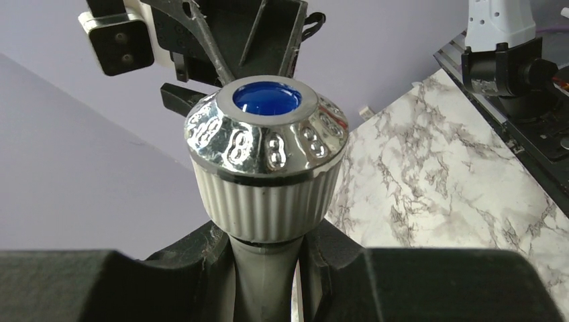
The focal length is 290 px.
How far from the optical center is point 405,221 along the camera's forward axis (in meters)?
0.510

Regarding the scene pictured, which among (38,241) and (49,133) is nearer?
(38,241)

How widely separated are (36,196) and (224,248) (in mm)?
748

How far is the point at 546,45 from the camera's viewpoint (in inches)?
19.60

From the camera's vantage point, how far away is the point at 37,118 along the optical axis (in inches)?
27.57

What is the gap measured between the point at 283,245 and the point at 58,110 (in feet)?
2.973

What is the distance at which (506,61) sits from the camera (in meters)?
0.361

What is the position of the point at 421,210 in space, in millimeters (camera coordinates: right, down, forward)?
(232, 80, 499)

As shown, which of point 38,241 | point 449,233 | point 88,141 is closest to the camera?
point 449,233

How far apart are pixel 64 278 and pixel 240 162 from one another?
31mm

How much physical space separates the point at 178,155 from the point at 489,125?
2.696 feet

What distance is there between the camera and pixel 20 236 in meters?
0.568

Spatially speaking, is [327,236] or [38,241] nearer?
[327,236]

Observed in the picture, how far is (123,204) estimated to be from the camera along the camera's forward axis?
73.7cm

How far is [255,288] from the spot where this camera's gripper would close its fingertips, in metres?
0.064

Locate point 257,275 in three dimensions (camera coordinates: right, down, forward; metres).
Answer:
(-0.009, 0.033, 0.085)

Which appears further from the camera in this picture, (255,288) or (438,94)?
(438,94)

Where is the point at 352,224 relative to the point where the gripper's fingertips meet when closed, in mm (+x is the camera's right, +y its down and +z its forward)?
(142, 105, 450)

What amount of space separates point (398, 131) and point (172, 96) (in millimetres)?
548

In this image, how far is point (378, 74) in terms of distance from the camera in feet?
2.441

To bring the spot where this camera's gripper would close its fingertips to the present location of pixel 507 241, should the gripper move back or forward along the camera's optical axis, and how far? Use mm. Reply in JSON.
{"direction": "forward", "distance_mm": 229}

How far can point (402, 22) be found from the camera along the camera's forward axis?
665mm

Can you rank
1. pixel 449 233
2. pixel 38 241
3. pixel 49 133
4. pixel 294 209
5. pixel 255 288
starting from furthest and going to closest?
1. pixel 49 133
2. pixel 38 241
3. pixel 449 233
4. pixel 255 288
5. pixel 294 209

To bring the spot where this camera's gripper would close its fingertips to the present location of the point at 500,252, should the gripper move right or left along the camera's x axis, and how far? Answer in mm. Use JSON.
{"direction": "right", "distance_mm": 34}

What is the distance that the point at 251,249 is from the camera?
0.079m

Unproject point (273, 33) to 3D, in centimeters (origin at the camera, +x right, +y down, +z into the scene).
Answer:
(-0.8, -7.5, 16.6)

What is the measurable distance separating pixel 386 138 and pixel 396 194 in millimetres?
163
